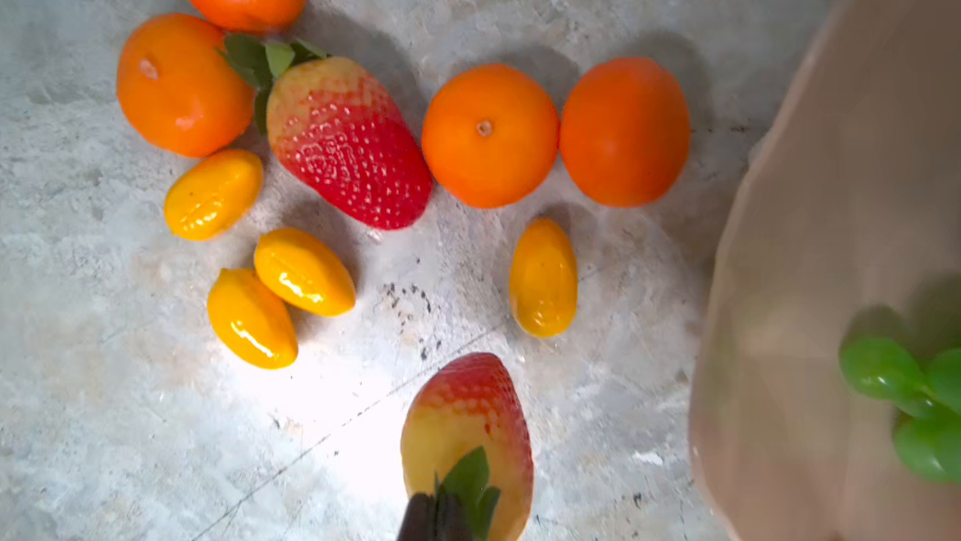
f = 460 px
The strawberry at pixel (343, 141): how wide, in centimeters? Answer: around 4.0 centimeters
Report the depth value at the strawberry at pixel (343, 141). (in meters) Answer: around 0.142 meters
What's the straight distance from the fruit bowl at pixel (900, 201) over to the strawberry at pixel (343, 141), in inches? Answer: around 7.1 inches
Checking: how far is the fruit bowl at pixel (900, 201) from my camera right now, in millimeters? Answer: around 149 millimeters
